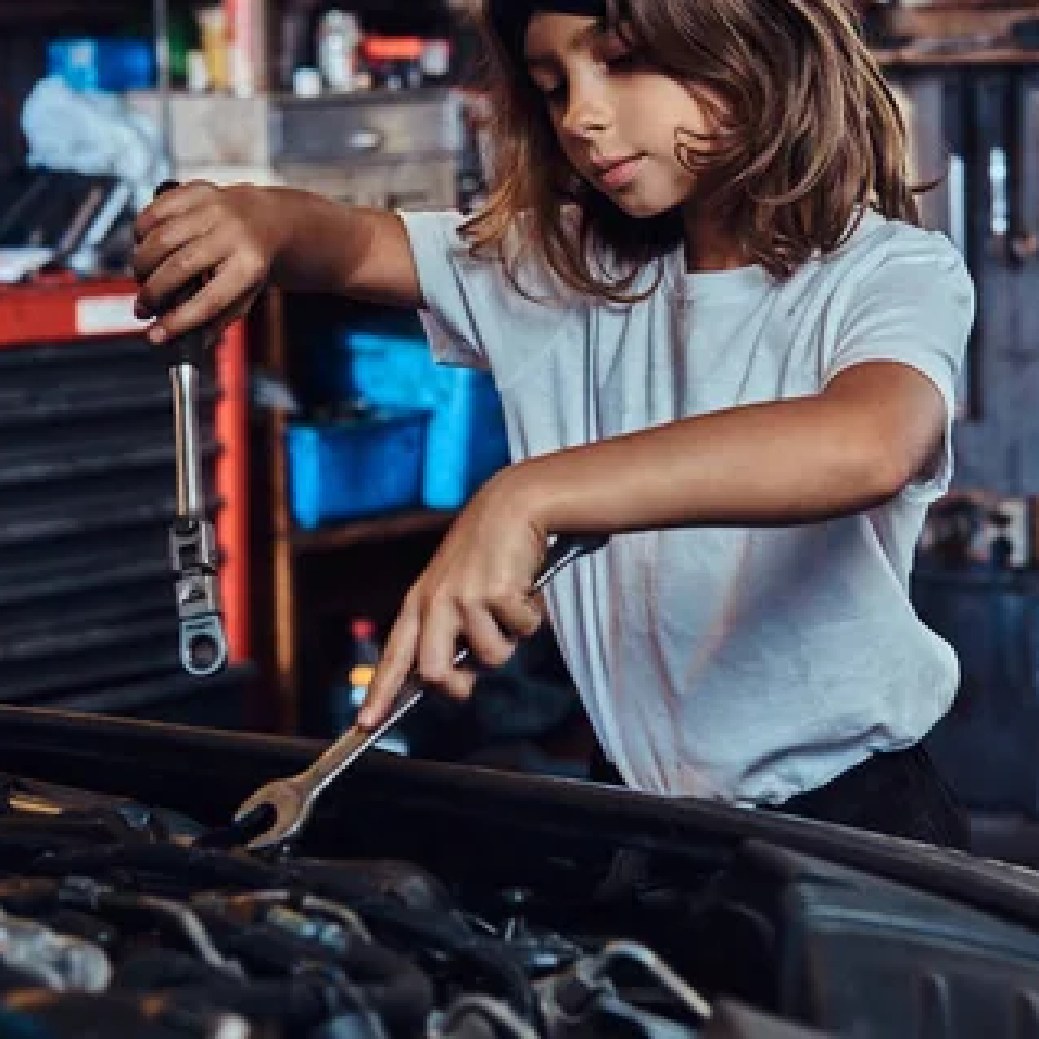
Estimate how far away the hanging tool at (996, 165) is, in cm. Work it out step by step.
Opposite edges: (995, 72), (992, 259)
Actual span across the line of sight: about 34.6 cm
Span in the image = sqrt((995 - 992)^2 + (259 - 72)^2) = 187 px
Focal length: about 2630 px
Distance from the camera = focal length * actual span / span in the image = 2630 * 34.6 / 187 = 486.6 cm
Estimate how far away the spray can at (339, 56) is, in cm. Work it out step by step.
Opposite edges: (338, 8), (339, 93)
Actual span across the line of sight: about 15.7 cm
Span in the image = sqrt((339 - 338)^2 + (93 - 8)^2) = 85 px
Distance from the camera = focal length * actual span / span in the image = 2630 * 15.7 / 85 = 485.8 cm
